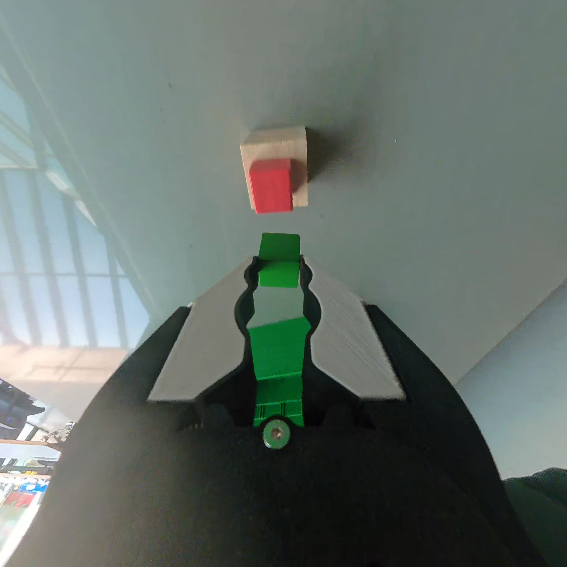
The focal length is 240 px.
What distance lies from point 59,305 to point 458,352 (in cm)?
69.4

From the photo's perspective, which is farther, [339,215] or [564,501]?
[564,501]

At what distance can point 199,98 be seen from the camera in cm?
20.0

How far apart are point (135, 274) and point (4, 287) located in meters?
0.219

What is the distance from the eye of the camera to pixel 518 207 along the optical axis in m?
0.252

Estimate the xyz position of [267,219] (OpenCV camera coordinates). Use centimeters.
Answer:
(-1.9, -7.3, 27.4)

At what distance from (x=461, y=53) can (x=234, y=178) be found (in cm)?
20.4

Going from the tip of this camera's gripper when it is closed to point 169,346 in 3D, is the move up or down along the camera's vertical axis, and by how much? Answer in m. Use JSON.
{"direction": "down", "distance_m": 0.035}

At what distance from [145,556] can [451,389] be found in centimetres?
7.5

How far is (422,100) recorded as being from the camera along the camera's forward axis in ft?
0.642

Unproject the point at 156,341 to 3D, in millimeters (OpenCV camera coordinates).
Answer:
(-42, 19, 79)

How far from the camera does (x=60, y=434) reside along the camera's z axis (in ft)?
11.337

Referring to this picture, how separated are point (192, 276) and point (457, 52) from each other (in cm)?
34.4

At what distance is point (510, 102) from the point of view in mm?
194

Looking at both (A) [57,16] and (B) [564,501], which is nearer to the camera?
(A) [57,16]

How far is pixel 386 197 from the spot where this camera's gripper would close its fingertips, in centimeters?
16.5

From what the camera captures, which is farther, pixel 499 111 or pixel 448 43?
pixel 499 111

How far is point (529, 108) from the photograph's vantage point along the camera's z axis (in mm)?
196

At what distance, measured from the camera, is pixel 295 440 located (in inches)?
2.02

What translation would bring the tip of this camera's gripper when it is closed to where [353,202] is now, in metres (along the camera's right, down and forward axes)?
(0.075, -0.073, 0.103)

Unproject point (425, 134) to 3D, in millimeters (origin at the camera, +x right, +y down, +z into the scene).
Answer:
(126, -132, 212)

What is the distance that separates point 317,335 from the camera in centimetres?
8.2

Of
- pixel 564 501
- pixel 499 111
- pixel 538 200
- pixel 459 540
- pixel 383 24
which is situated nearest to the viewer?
pixel 459 540

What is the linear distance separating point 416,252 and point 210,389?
11.94 inches

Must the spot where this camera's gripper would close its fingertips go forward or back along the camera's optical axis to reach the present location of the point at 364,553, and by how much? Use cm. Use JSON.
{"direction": "back", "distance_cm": 11.5}

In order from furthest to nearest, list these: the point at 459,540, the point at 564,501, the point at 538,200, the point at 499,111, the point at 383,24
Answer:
the point at 564,501, the point at 538,200, the point at 499,111, the point at 383,24, the point at 459,540

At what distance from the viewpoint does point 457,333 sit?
15.72 inches
